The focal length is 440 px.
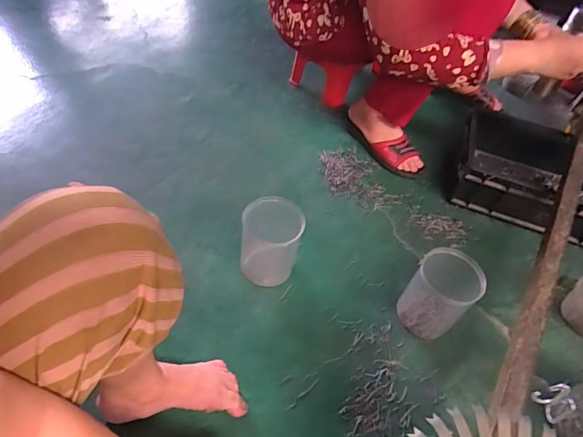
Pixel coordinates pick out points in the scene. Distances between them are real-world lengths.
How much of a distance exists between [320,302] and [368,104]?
0.49 metres

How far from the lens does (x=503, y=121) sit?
42.10 inches

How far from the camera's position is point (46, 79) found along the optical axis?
112.7cm

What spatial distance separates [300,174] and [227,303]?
36.6 centimetres

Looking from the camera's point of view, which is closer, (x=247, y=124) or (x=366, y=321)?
(x=366, y=321)

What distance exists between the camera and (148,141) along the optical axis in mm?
1023

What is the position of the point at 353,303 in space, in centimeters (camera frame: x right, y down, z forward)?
(11.2, 15.5, 79.7)

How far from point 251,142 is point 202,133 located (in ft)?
0.41

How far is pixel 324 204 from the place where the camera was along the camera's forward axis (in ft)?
3.12

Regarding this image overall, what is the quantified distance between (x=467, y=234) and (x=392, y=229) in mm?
163

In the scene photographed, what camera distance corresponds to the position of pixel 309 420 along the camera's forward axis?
0.66 m

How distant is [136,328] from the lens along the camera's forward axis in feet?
1.22

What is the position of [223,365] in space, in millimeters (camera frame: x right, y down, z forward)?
(-105, 228, 677)

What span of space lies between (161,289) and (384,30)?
1072 millimetres

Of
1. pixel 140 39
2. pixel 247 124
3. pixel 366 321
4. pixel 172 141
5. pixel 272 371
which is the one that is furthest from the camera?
pixel 140 39

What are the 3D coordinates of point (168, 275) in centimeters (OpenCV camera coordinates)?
(-11.0, 5.2, 39.2)

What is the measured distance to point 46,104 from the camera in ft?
3.41

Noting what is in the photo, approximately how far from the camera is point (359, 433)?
65.2 cm

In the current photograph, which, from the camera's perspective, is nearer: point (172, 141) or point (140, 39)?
point (172, 141)

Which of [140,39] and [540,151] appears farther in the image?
[140,39]

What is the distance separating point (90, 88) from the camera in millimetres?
1134

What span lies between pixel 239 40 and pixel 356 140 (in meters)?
0.49

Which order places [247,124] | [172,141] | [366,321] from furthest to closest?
[247,124] → [172,141] → [366,321]
